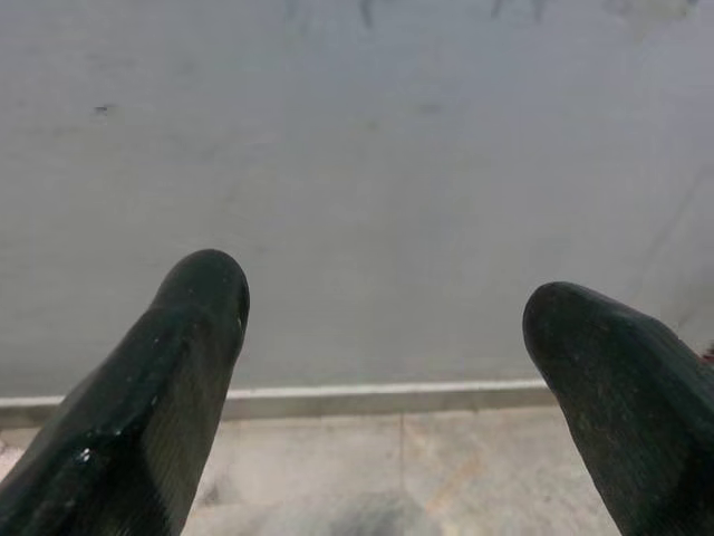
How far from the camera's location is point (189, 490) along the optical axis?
0.237 ft

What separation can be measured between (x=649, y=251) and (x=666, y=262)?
0.052 meters

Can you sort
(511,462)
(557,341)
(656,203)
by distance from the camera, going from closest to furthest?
(557,341) < (656,203) < (511,462)

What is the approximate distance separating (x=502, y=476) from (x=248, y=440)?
1.740ft

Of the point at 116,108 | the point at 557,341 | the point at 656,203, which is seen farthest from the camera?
the point at 656,203

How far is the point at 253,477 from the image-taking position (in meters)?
0.873

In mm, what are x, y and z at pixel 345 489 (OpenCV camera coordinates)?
(-33, 427, 881)

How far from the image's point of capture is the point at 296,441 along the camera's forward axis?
93.3cm

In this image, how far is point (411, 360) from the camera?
915 millimetres

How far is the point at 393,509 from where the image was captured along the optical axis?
86.9 centimetres

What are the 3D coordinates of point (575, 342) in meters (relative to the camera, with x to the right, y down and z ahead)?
(0.040, 0.014, 0.086)

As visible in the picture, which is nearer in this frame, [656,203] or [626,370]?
[626,370]

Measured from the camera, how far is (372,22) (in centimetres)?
51.0

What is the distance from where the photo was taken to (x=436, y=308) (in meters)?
0.827

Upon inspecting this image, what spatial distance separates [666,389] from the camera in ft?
0.211

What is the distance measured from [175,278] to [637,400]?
8.2cm

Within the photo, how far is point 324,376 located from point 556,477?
0.537 m

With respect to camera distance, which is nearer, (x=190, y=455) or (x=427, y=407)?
(x=190, y=455)

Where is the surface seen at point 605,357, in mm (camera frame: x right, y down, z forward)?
(41, 15, 76)

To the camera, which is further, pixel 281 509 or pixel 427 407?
pixel 427 407

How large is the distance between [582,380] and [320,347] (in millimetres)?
791

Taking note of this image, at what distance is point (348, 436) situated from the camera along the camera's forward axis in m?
0.960

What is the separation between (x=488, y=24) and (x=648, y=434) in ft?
1.849
